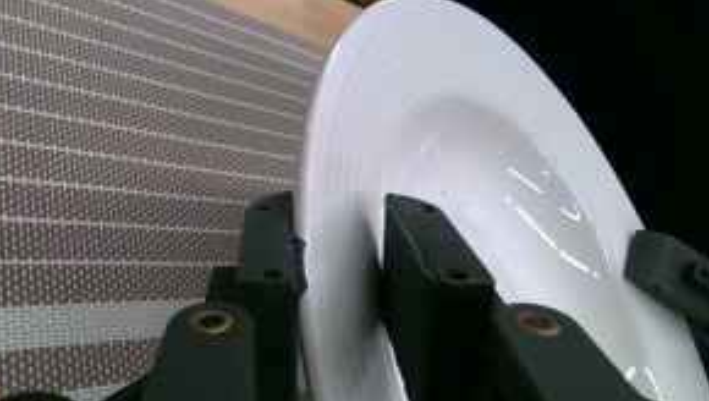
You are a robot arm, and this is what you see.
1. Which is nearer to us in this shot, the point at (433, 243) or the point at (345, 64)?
point at (433, 243)
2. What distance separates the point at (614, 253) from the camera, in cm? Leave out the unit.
22.0
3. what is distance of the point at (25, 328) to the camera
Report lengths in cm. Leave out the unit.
12.4
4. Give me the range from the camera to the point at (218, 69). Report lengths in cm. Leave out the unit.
23.4
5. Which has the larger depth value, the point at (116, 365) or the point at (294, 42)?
point at (294, 42)
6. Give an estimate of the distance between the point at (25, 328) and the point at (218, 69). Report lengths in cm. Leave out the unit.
14.4
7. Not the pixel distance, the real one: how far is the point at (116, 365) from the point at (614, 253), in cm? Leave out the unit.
18.7
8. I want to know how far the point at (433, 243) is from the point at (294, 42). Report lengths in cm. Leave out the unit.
23.2
